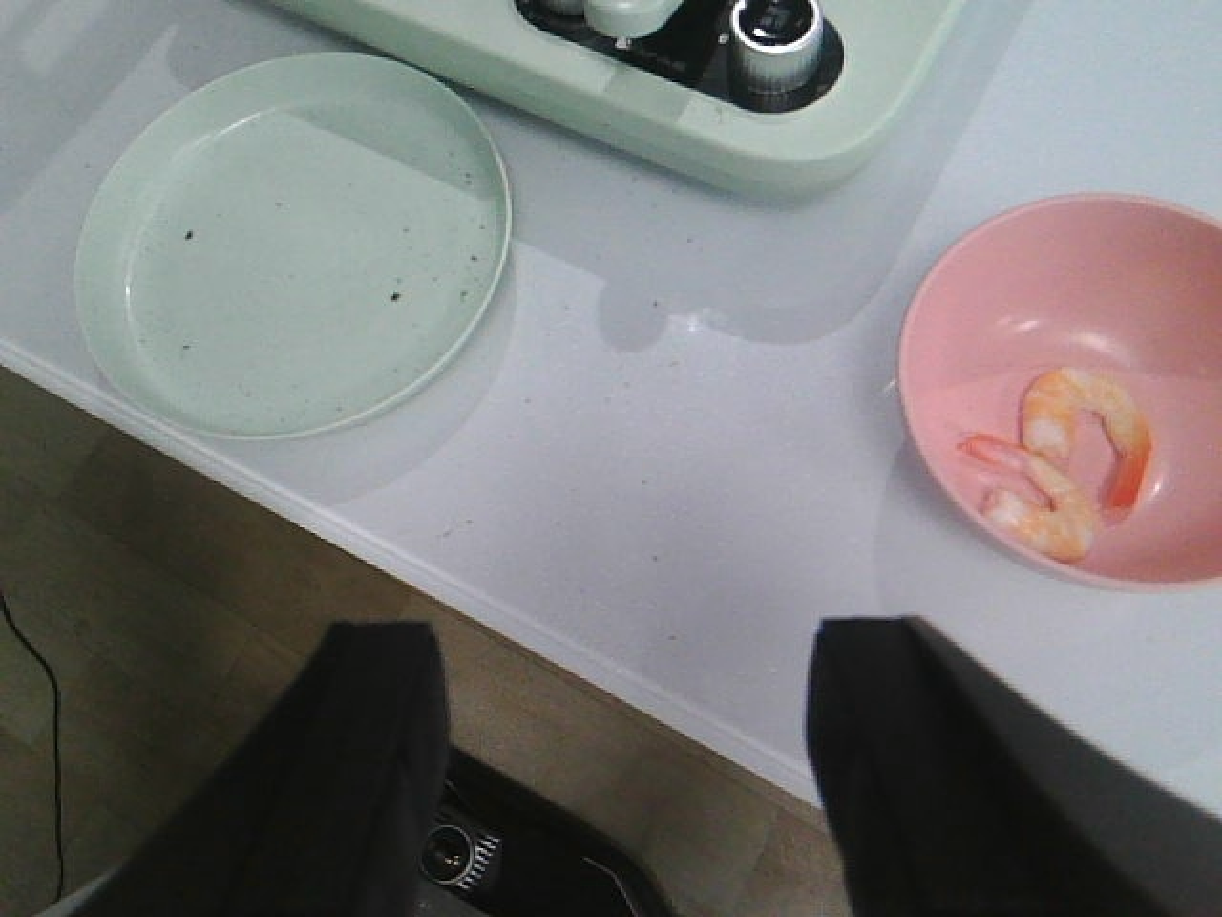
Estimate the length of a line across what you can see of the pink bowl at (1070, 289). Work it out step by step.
True size ~ 12.3 cm
Opposite edges: (1059, 197), (1059, 568)
Size in the image = 568 - 197 = 371 px
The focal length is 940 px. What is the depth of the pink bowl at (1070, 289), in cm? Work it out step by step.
Distance = focal length * true size / size in the image = 940 * 12.3 / 371 = 31.2 cm
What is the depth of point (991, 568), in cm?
33.6
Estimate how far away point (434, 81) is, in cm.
40.7
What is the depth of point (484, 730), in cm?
107.8
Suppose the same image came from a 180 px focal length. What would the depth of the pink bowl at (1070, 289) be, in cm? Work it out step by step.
Distance = focal length * true size / size in the image = 180 * 12.3 / 371 = 6.0 cm
